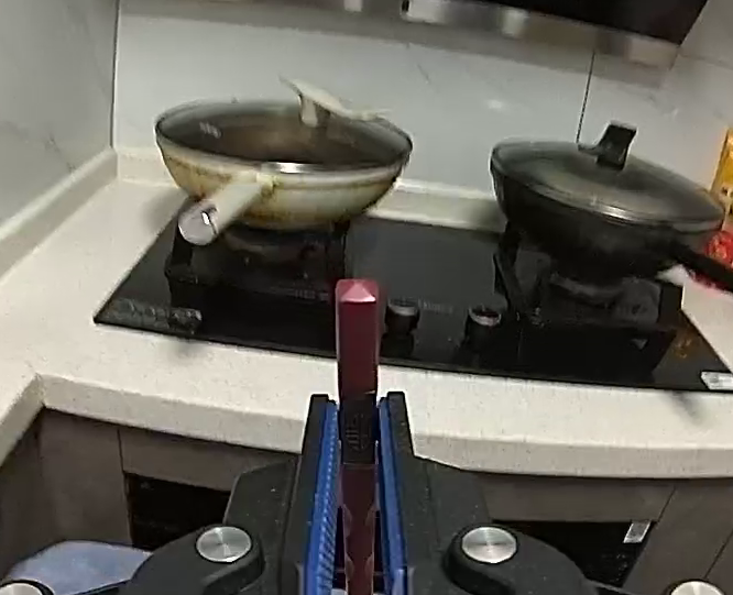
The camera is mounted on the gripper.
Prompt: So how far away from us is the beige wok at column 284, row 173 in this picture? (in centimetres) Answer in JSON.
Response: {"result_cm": 70.3}

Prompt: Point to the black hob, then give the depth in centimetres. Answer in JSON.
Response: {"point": [422, 316], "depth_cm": 80.6}

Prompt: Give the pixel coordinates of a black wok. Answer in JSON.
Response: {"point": [603, 200]}

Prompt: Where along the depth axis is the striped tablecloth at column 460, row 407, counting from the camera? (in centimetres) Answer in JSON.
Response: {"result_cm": null}

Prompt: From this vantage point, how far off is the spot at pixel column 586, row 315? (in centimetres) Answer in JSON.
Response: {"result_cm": 83.9}

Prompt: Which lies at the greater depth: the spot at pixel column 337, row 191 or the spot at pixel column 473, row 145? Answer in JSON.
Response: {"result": "spot at pixel column 473, row 145"}

